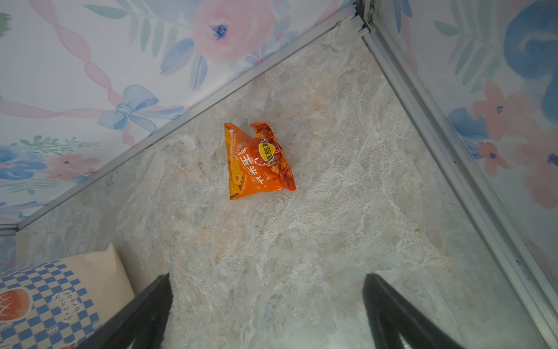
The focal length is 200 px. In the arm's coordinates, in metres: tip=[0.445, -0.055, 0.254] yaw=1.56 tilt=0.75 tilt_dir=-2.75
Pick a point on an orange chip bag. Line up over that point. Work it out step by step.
Orange chip bag: pixel (259, 163)
Going straight down, the gripper lands at: (314, 239)
Gap right in the image ≈ -0.065 m
Gap up in the image ≈ 0.106 m
Image right, in the arm's axes = (cos(yaw), sin(yaw)) = (cos(1.56), sin(1.56)) = (0.011, 1.000)
Image up, in the arm's axes = (-sin(yaw), cos(yaw)) = (-1.000, 0.011)
Move = gap right × image right + gap up × image up = -0.065 × (0.011, 1.000) + 0.106 × (-1.000, 0.011) = (-0.107, -0.064) m
Target = tip + move = (0.445, -0.055) + (-0.107, -0.064) = (0.338, -0.119) m
Distance to move = √((-0.107)² + (-0.064)²) = 0.125 m
Already lined up (within 0.02 m)? 0.125 ≥ 0.02, so no
